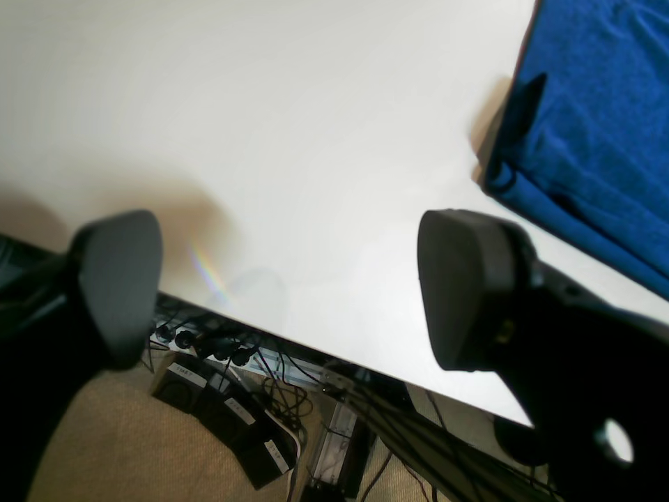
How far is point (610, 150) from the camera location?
0.246 metres

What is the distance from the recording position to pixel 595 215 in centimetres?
23.9

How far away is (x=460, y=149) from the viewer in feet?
0.713

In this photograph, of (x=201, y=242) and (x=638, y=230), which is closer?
(x=201, y=242)

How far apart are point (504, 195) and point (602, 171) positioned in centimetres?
7.3

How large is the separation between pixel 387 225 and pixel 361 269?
0.089 ft

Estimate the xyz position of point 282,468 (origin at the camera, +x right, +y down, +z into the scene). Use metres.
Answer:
(-0.120, 0.495, 0.847)

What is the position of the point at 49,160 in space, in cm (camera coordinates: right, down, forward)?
(-12.7, -4.0, 15.7)

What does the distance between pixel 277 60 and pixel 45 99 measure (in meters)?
0.110

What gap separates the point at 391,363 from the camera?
0.648 feet

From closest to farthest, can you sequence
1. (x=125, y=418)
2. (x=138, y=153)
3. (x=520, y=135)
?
(x=138, y=153) < (x=520, y=135) < (x=125, y=418)

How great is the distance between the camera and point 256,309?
0.179m

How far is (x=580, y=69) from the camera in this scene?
246 mm

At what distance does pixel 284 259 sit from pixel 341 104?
0.283 feet

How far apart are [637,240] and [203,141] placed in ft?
0.851

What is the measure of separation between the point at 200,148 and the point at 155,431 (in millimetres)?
825

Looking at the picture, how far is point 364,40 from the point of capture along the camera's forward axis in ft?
0.676

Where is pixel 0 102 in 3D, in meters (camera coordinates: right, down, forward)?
(-0.148, -0.066, 0.152)

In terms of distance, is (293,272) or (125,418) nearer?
(293,272)

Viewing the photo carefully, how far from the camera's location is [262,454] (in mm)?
838

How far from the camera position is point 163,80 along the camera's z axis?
0.174 metres

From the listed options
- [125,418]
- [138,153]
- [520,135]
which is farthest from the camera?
[125,418]
